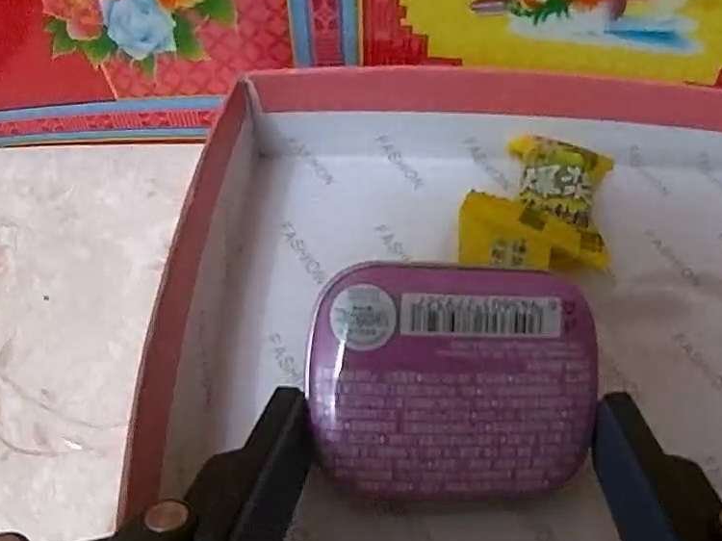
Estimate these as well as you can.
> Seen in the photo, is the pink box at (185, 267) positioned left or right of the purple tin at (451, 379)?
left
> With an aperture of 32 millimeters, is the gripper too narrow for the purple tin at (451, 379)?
yes
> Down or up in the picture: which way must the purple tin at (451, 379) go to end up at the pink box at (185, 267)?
up
